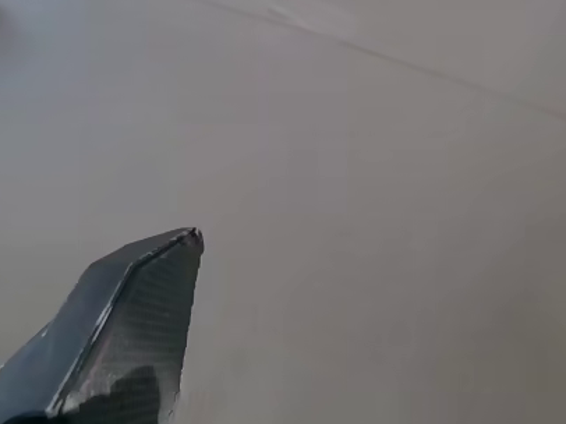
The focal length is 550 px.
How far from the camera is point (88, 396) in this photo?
0.062 meters

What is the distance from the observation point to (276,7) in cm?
34.0

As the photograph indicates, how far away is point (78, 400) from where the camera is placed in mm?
61

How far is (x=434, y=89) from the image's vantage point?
0.274 meters

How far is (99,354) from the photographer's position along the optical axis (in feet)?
0.213

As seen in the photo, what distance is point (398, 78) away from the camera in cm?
28.4

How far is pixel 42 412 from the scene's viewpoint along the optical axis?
0.059 m

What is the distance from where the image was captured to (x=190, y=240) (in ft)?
0.322
